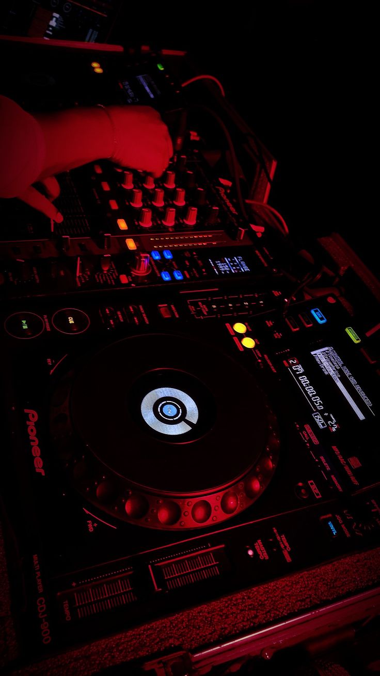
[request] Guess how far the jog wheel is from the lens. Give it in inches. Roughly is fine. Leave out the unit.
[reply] 20
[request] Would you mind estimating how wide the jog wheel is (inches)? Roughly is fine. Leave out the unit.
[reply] 8
